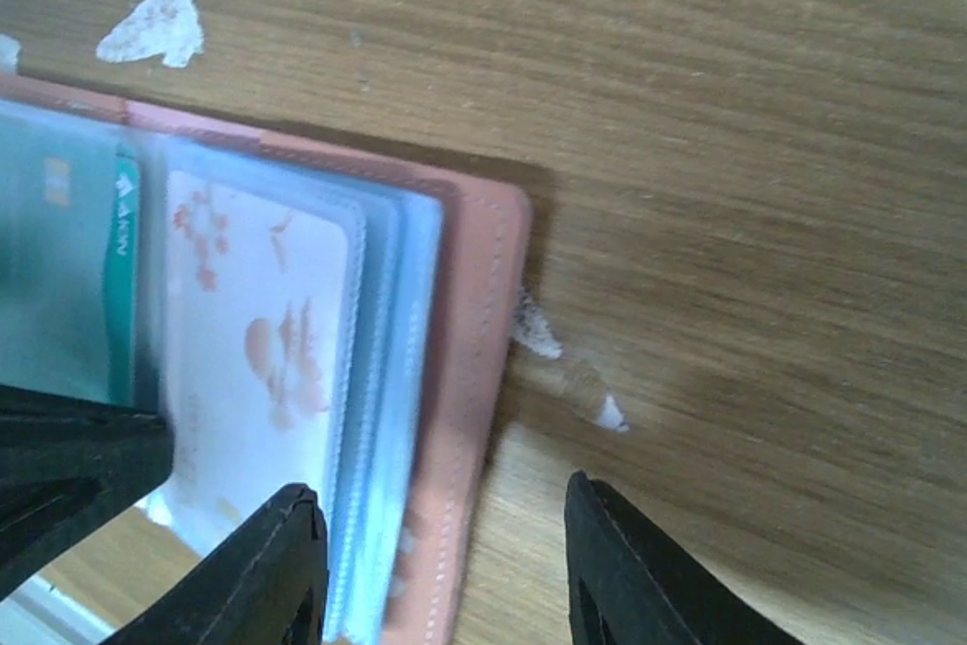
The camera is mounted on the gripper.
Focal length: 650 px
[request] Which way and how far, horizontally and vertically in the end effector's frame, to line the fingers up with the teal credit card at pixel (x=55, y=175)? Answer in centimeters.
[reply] Left: 9 centimeters; up: 3 centimeters
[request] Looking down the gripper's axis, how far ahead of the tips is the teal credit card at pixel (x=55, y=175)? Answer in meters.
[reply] 0.08 meters
